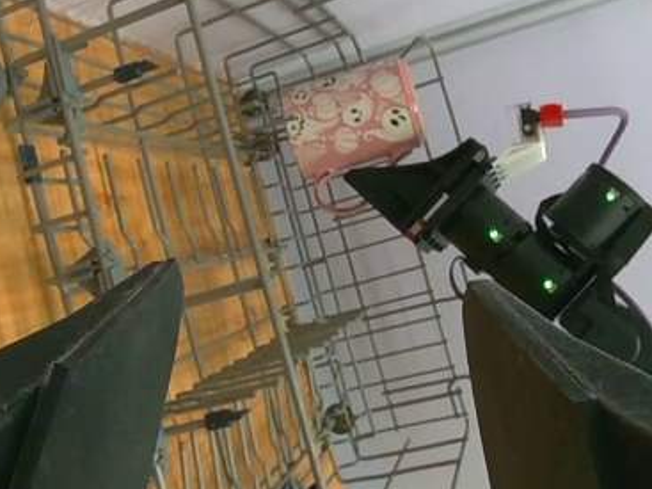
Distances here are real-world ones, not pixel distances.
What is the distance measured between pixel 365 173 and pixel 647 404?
55.0cm

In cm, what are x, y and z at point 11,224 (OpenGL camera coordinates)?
(-18.5, 1.2, -40.5)

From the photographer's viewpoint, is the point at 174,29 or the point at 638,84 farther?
the point at 638,84

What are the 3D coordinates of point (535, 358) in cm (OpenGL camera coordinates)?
(2.9, -1.6, -9.9)

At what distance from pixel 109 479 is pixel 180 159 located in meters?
0.550

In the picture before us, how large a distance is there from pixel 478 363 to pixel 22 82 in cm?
34.6

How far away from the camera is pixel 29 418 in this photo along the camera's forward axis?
7.7cm

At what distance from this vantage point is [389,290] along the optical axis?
85.0 cm

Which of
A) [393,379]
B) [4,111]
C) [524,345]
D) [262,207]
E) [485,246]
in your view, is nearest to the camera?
[524,345]

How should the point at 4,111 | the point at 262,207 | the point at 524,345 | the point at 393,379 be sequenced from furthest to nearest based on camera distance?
1. the point at 393,379
2. the point at 262,207
3. the point at 4,111
4. the point at 524,345

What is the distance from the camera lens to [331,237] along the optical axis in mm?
845

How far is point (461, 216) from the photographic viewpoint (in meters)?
0.575

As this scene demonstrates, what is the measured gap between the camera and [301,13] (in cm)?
63.8

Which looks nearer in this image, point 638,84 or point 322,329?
point 322,329

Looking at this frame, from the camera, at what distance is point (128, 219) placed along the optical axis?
20.75 inches

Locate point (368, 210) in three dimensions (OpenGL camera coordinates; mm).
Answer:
(51, 41, -835)

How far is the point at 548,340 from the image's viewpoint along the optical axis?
0.105 meters

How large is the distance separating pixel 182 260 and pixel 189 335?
0.065 meters

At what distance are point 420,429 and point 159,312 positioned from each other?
0.791 metres

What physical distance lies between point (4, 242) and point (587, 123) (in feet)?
2.161

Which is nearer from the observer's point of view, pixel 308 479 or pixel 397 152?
pixel 397 152

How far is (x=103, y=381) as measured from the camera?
0.101 m

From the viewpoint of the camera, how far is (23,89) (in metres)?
0.391
